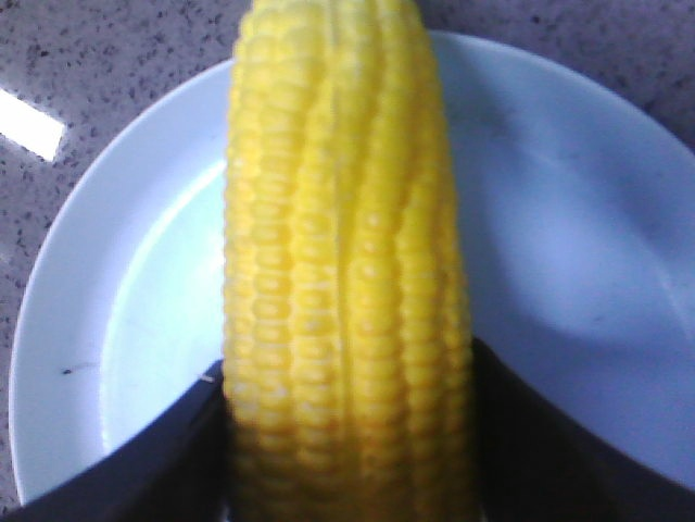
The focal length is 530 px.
The separation between the fingertips and the corn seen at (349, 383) measures 3.4cm.
The plate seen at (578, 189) sits 6.7cm from the gripper's fingertips.
